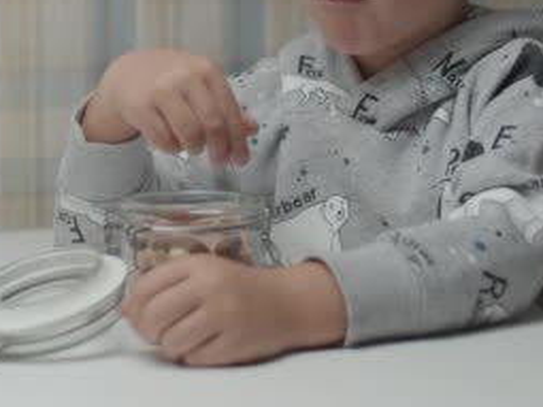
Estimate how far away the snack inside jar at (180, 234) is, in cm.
77.3
